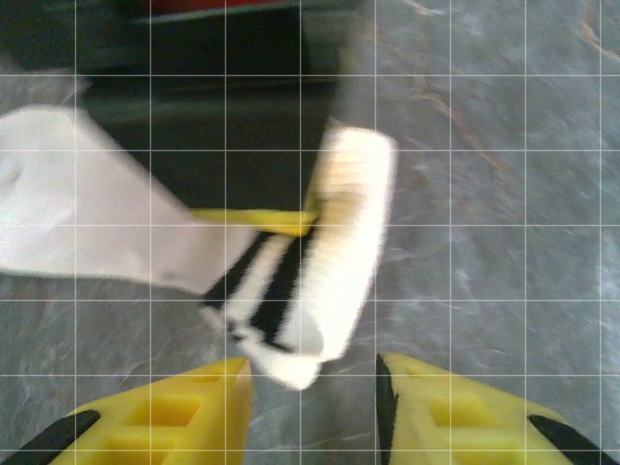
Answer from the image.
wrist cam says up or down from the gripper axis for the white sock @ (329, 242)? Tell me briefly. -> Up.
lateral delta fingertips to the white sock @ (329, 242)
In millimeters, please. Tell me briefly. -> About 6 millimetres to the right.
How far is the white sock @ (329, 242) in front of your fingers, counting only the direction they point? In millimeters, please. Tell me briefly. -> Around 33 millimetres forward.
